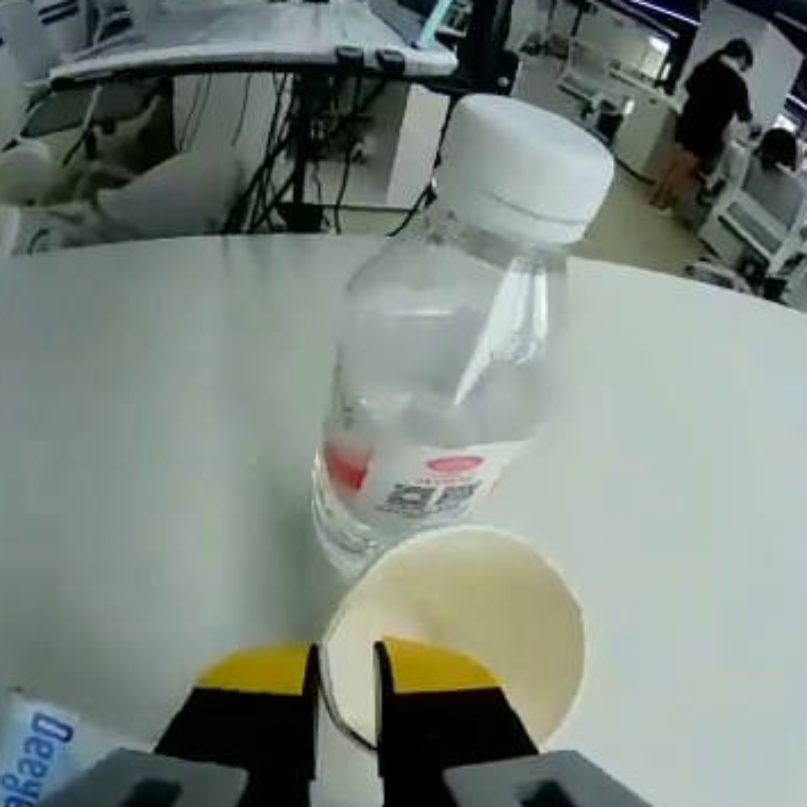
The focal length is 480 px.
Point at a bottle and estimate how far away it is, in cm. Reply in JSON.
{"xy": [451, 321], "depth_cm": 9.0}
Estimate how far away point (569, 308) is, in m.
0.331
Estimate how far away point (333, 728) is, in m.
0.158
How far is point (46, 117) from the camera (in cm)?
129.6
